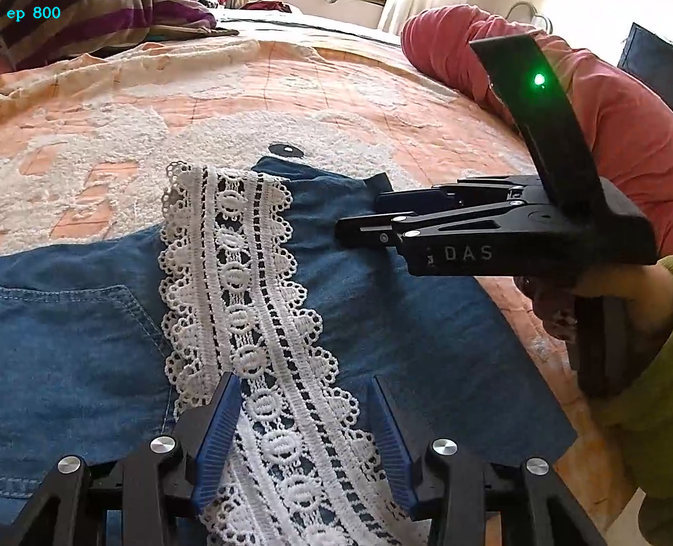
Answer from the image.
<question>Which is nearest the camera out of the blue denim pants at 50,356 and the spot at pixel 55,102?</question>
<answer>blue denim pants at 50,356</answer>
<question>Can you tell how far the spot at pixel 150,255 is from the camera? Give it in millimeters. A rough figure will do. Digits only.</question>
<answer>148</answer>
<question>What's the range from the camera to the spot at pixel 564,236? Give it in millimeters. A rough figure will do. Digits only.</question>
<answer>99</answer>
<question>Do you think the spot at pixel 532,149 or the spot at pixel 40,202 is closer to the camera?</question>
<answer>spot at pixel 532,149</answer>
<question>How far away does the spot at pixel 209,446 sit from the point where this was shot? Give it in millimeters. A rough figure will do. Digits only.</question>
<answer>74</answer>
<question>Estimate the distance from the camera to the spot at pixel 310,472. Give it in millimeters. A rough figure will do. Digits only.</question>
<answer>96</answer>
